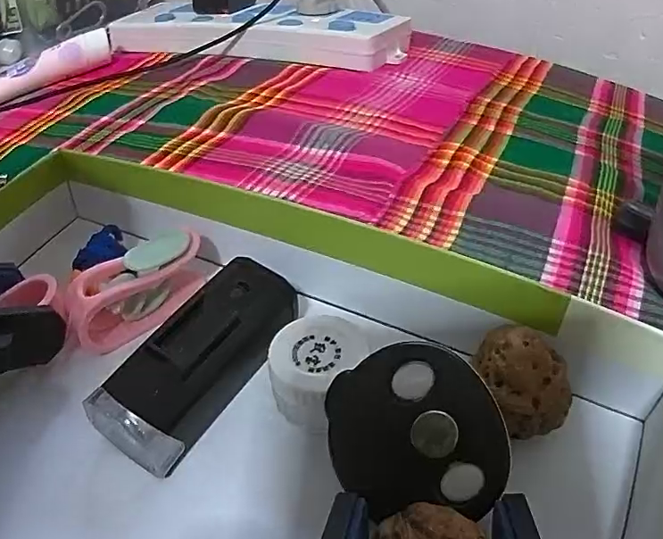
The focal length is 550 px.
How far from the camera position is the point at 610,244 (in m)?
0.207

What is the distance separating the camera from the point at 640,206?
8.62 inches

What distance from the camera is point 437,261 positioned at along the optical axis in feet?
0.482

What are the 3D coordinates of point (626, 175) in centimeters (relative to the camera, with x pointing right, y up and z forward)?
(15.2, 5.6, 25.9)

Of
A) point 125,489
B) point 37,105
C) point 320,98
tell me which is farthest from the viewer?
point 37,105

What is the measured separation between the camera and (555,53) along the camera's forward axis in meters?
0.443

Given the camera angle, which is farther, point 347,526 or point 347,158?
point 347,158

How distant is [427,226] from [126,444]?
0.453 ft

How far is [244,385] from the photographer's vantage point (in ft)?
0.509

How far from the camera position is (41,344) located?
151 mm

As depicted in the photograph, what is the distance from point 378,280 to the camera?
6.28 inches

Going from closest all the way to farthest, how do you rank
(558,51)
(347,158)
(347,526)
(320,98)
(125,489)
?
(347,526), (125,489), (347,158), (320,98), (558,51)

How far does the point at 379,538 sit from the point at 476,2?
1.575ft

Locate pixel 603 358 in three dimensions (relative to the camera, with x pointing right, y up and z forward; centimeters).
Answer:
(7.3, -2.2, 13.4)

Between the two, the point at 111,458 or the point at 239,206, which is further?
the point at 239,206

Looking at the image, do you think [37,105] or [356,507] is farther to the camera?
[37,105]

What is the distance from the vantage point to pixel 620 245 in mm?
207

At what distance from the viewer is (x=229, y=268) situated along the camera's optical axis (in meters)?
0.164

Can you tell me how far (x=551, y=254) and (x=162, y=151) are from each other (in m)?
0.194

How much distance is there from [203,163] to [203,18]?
214 millimetres

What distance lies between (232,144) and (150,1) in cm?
44.5

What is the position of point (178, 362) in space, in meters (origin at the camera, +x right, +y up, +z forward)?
(-0.040, -0.023, 0.137)

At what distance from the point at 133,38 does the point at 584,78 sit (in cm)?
36.4
